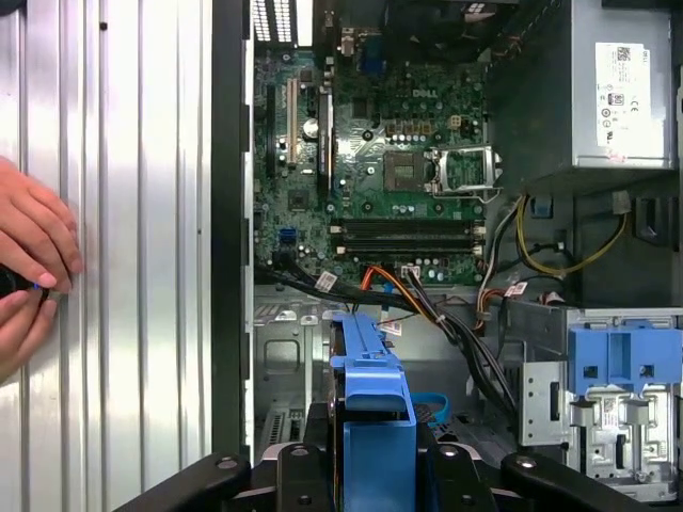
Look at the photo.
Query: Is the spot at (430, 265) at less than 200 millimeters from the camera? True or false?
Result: false
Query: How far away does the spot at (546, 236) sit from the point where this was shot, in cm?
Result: 46 centimeters
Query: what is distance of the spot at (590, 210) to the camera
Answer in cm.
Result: 44 centimeters
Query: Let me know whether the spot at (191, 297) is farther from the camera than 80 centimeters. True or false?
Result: false
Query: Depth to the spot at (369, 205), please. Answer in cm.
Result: 44 centimeters
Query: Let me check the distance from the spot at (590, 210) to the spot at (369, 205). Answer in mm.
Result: 232 millimeters
